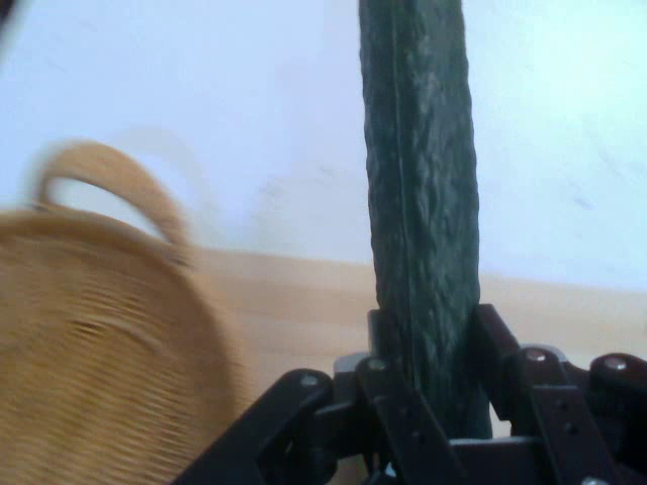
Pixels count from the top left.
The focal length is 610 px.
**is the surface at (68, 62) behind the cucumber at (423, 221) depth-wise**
Yes

